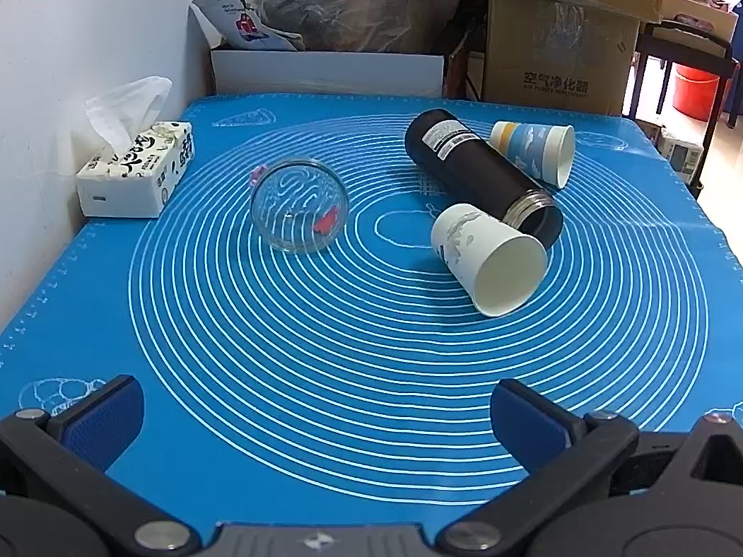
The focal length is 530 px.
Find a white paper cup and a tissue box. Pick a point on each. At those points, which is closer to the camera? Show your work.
White paper cup: at (496, 261), depth ≈ 35.9 cm
Tissue box: at (131, 184), depth ≈ 49.0 cm
Depths: 35.9 < 49.0
Closer to the camera: white paper cup
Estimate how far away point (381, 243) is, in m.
0.467
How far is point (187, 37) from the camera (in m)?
0.740
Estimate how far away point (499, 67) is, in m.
0.766
